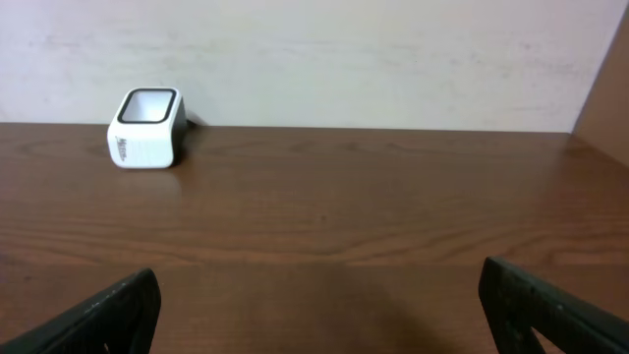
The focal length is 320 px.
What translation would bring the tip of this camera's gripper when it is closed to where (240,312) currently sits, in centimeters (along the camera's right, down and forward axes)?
(-6.0, 8.1, 17.6)

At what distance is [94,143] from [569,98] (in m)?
0.840

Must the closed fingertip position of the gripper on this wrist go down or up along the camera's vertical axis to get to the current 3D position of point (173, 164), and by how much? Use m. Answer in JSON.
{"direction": "up", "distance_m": 0.051}

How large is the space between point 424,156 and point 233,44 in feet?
1.189

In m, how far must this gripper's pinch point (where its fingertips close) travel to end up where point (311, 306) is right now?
0.200

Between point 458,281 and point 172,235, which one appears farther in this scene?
point 172,235

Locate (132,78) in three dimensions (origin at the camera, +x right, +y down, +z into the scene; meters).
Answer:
(-0.307, -0.167, 0.542)

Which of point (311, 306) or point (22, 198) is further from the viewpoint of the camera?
point (22, 198)

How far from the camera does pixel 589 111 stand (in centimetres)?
58.0

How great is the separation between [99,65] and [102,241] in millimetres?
347

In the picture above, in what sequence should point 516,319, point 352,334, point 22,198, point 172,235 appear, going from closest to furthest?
point 516,319
point 352,334
point 172,235
point 22,198

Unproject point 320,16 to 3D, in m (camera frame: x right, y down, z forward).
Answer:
(0.015, -0.251, 0.500)

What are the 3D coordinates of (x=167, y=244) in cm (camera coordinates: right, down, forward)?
(-15.2, 7.2, 33.4)

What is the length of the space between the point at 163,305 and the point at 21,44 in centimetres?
52.5

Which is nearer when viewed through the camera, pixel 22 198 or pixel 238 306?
pixel 238 306

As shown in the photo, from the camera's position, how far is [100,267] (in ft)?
1.000

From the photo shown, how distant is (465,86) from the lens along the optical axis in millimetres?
566

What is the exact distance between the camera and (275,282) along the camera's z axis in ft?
0.979

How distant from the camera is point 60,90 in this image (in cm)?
55.0

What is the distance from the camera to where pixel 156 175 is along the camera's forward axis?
0.448m

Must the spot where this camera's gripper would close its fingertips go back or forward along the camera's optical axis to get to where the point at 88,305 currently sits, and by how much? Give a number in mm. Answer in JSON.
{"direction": "back", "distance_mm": 22}

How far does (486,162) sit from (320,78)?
0.309 metres

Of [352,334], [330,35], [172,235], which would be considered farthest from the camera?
[330,35]

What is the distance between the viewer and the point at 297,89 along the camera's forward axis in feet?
1.842

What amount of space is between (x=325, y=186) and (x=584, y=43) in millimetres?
509

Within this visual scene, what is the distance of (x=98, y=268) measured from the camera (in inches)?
11.95

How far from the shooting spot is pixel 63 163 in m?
0.463
